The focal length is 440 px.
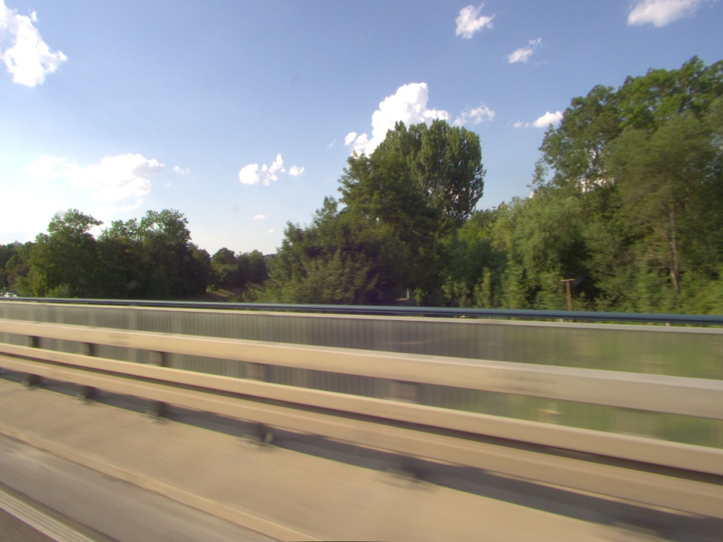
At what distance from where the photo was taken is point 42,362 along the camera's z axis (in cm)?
483

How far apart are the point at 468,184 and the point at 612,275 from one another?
45.8 metres

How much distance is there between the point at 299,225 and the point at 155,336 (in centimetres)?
2404

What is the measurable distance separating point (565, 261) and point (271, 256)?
2798 cm

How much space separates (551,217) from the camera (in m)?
39.7

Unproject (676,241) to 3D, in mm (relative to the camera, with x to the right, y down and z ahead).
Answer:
(23026, -2040, 34077)

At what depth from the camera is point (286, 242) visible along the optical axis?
27354 millimetres

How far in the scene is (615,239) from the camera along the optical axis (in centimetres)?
3709

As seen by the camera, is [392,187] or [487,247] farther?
[487,247]

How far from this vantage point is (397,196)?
41026 millimetres

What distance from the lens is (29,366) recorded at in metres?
5.52

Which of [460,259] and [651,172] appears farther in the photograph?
[460,259]

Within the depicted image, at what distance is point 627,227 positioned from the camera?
139 feet

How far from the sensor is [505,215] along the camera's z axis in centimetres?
5043

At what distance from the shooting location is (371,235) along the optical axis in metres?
28.0

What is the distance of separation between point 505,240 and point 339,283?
37465 millimetres

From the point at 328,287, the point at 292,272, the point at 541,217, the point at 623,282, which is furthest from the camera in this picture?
the point at 541,217

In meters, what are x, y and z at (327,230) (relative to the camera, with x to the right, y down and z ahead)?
(-2.10, -2.40, 26.94)

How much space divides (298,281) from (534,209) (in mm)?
29013

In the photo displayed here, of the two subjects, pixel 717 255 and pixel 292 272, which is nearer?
pixel 292 272

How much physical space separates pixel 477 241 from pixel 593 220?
1112 cm

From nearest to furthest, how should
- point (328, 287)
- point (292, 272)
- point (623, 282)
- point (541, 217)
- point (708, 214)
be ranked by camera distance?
1. point (328, 287)
2. point (292, 272)
3. point (708, 214)
4. point (623, 282)
5. point (541, 217)

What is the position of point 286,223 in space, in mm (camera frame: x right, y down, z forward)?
(-4909, -2929, 28494)
